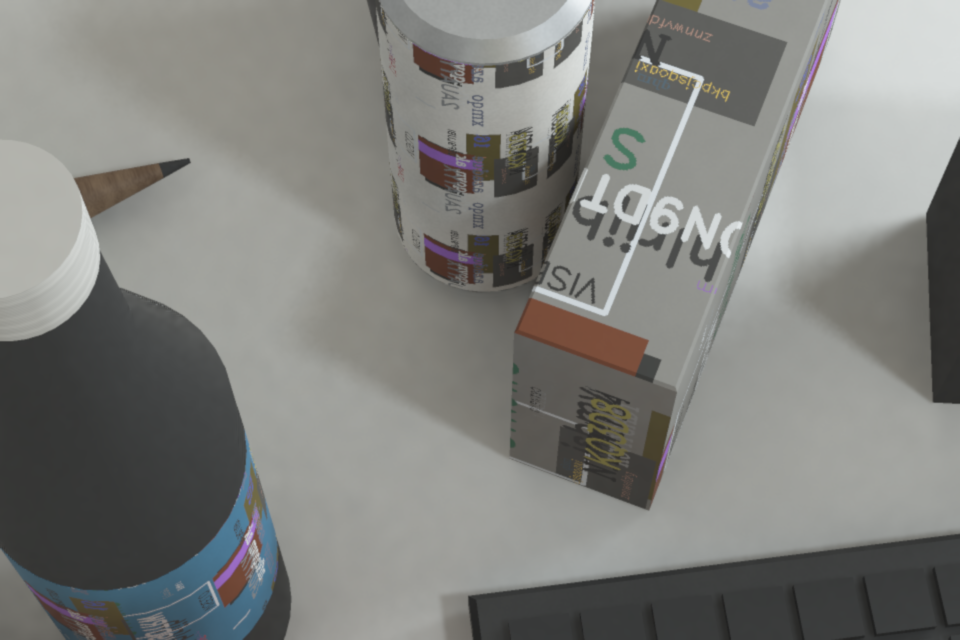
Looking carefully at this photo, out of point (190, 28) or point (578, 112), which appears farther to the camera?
point (190, 28)

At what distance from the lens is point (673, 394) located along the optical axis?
1.571 feet

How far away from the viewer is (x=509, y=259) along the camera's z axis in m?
0.562

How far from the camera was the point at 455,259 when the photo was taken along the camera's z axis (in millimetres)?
563

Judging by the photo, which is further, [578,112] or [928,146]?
[928,146]

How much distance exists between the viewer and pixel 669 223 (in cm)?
49.4

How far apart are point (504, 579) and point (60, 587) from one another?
15.3 cm

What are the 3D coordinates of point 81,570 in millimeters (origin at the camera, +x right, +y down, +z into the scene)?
(-83, 52, 416)

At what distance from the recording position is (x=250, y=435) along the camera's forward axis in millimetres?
567

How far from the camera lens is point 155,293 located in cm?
58.5

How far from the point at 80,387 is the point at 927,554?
261 mm

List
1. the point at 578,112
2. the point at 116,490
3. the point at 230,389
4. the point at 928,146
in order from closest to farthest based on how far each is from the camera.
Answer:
the point at 116,490, the point at 230,389, the point at 578,112, the point at 928,146

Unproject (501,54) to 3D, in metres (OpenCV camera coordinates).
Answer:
(0.005, -0.061, 0.465)

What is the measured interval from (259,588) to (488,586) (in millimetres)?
81

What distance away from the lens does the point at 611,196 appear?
0.497 m

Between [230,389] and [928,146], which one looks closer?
[230,389]

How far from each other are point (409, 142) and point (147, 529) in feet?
0.488

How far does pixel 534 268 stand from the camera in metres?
0.575

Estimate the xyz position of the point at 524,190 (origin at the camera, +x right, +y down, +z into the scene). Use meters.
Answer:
(0.012, -0.034, 0.527)

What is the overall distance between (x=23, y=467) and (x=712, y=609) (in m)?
0.210

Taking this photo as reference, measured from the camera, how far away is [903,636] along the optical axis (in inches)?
20.80

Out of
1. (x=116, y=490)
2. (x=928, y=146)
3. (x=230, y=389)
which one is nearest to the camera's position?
(x=116, y=490)

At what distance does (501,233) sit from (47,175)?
22.2cm
